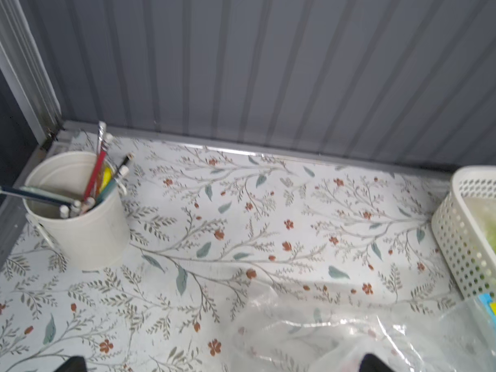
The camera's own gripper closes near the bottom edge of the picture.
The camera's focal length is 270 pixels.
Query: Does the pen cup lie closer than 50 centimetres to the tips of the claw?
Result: yep
